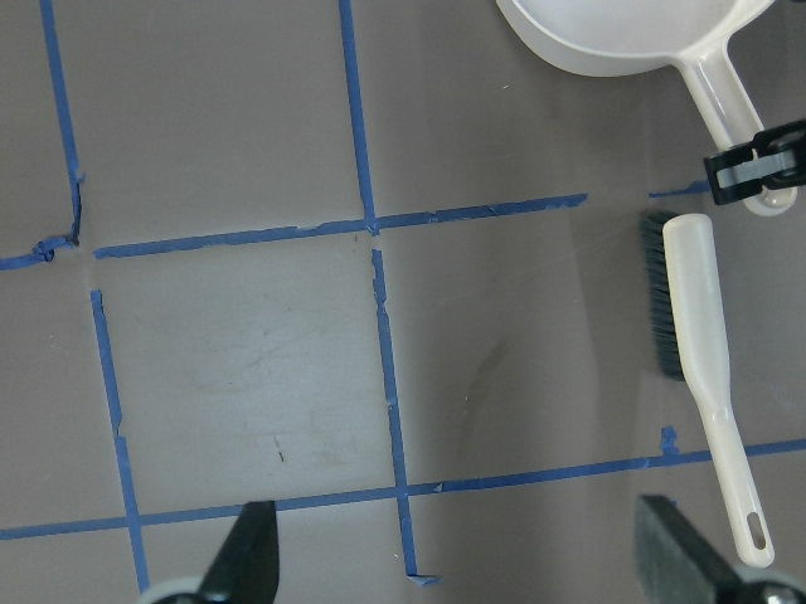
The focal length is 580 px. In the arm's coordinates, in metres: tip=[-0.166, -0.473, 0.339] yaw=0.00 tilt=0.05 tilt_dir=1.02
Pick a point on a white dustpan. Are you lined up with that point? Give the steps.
White dustpan: at (583, 37)
Going straight down, the gripper lands at: (413, 342)
Gap right in the picture ≈ 0.145 m
Gap up in the picture ≈ 0.252 m
Picture right, in the arm's axes = (cos(yaw), sin(yaw)) = (cos(0.00), sin(0.00)) = (1.000, 0.000)
Picture up, in the arm's axes = (-sin(yaw), cos(yaw)) = (0.000, 1.000)
Move = gap right × picture right + gap up × picture up = 0.145 × (1.000, 0.000) + 0.252 × (0.000, 1.000) = (0.145, 0.252) m
Goal = tip + move = (-0.166, -0.473) + (0.145, 0.252) = (-0.021, -0.221) m
Length of the move = √(0.145² + 0.252²) = 0.291 m
Lined up (within 0.02 m)? 0.291 ≥ 0.02, so no
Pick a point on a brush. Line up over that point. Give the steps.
Brush: at (678, 242)
Going straight down, the gripper lands at: (413, 342)
Gap right in the picture ≈ 0.201 m
Gap up in the picture ≈ 0.080 m
Picture right, in the arm's axes = (cos(yaw), sin(yaw)) = (cos(0.00), sin(0.00)) = (1.000, 0.000)
Picture up, in the arm's axes = (-sin(yaw), cos(yaw)) = (0.000, 1.000)
Move = gap right × picture right + gap up × picture up = 0.201 × (1.000, 0.000) + 0.080 × (0.000, 1.000) = (0.201, 0.080) m
Goal = tip + move = (-0.166, -0.473) + (0.201, 0.080) = (0.035, -0.393) m
Length of the move = √(0.201² + 0.080²) = 0.216 m
Lined up to begin with (within 0.02 m)? 0.216 ≥ 0.02, so no
